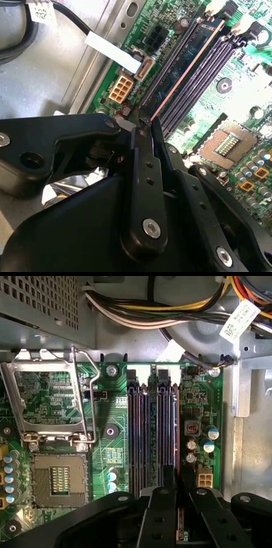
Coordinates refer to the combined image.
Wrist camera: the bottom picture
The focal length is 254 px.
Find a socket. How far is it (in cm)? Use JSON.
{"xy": [58, 480], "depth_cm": 18.5}
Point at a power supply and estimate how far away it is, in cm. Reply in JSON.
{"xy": [17, 280], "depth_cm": 8.1}
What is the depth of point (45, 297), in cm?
10.3
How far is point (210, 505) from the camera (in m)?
0.101
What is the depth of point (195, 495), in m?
0.113
